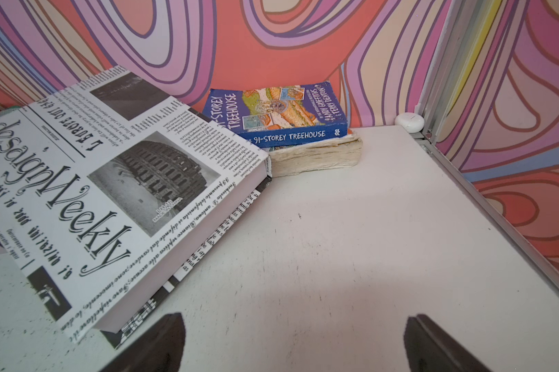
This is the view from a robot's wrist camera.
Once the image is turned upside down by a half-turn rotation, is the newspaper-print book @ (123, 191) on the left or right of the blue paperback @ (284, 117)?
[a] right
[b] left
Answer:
[a]
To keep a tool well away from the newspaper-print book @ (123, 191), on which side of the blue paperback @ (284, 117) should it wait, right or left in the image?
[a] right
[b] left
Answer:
[a]
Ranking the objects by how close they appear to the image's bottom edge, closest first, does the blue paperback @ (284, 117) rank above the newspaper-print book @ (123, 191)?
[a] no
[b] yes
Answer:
[a]
